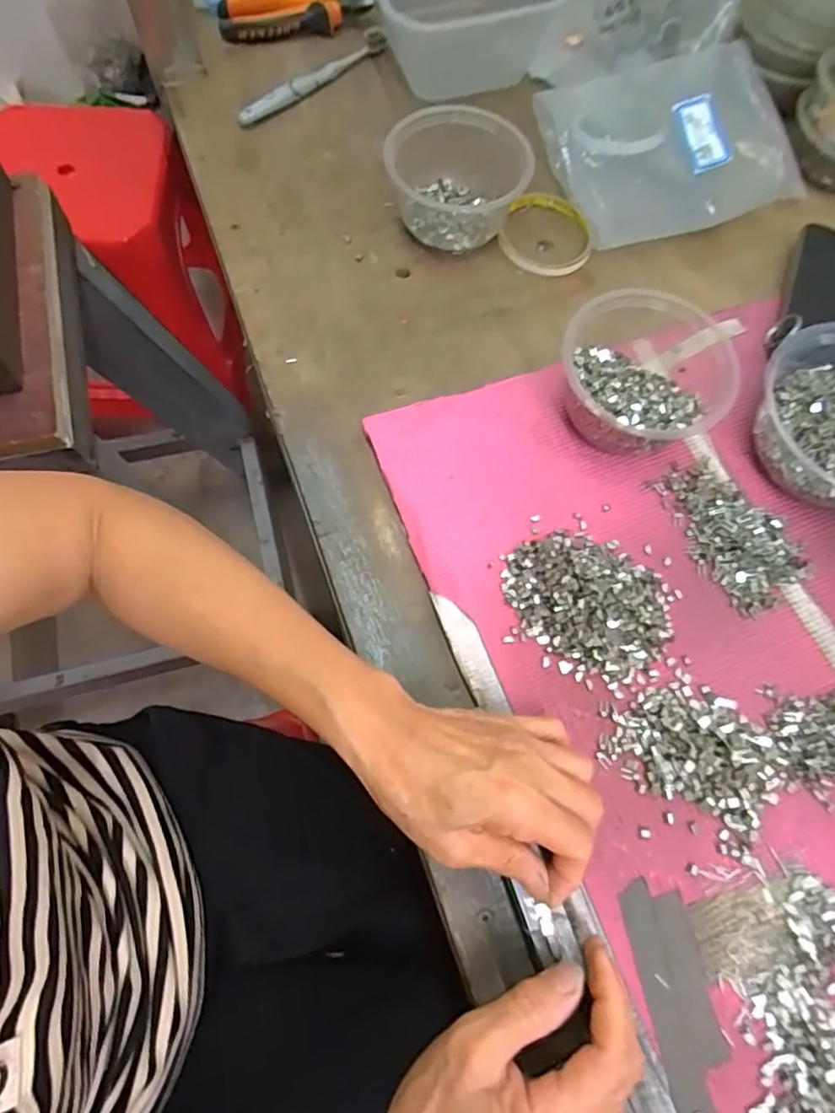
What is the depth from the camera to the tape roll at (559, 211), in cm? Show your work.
Edge pixels: (498, 235), (590, 235)
Physical size across the view ~ 8.0 cm
Size in pixels = 590 - 498 = 92 px
Focal length ~ 600 px
Depth = focal length * physical size / size in pixels = 600 * 8.0 / 92 = 52.2 cm
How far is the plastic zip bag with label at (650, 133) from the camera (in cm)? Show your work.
Edge pixels: (556, 178), (780, 118)
Physical size across the view ~ 20.9 cm
Size in pixels = sqrt((780 - 556)**2 + (178 - 118)**2) = 232 px
Depth = focal length * physical size / size in pixels = 600 * 20.9 / 232 = 54.1 cm
